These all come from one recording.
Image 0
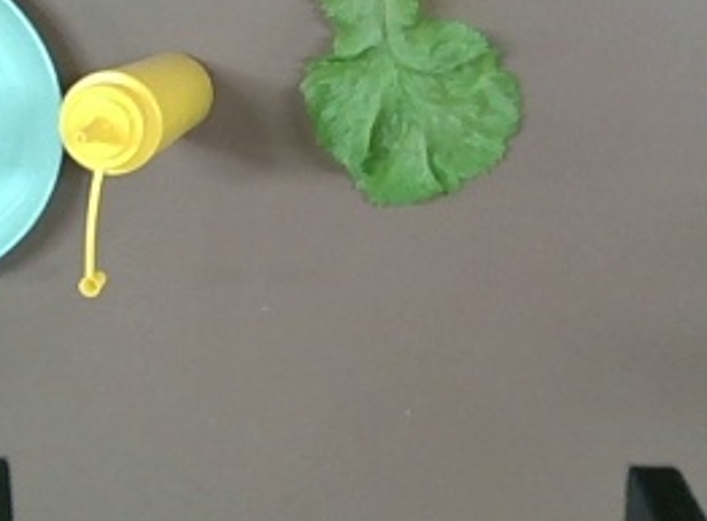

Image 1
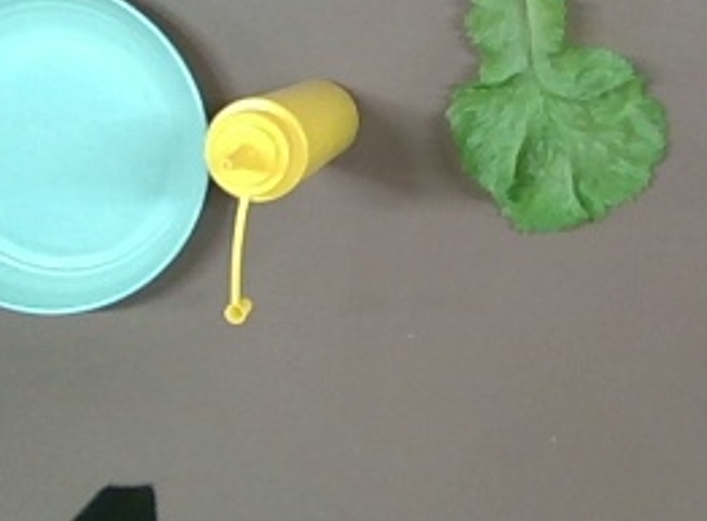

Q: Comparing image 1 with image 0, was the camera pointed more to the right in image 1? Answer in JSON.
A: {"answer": "no"}
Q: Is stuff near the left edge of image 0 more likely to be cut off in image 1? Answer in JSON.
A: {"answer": "no"}
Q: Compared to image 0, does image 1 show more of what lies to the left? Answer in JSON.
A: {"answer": "yes"}
